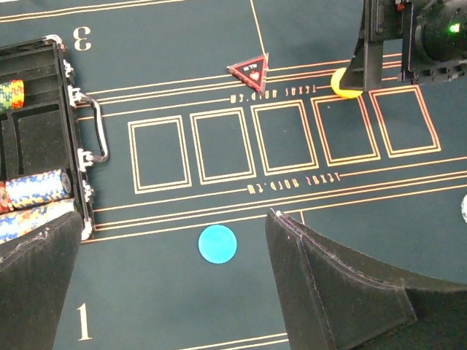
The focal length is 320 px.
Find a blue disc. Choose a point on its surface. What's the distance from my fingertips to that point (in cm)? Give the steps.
Where the fingertips would meet: pixel (175, 218), depth ~ 14.9 cm
Blue disc: pixel (218, 243), depth ~ 42.1 cm
Forward = object depth - fingertip depth = 42.1 - 14.9 = 27.2 cm
Right of the fingertips ~ 4.5 cm
Down from the fingertips ~ 6.8 cm
Total distance = sqrt(forward**2 + right**2 + down**2) = sqrt(27.2**2 + 4.5**2 + 6.8**2) = 28.4 cm
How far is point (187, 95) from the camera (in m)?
0.476
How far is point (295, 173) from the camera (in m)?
0.446
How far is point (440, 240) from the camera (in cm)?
42.4
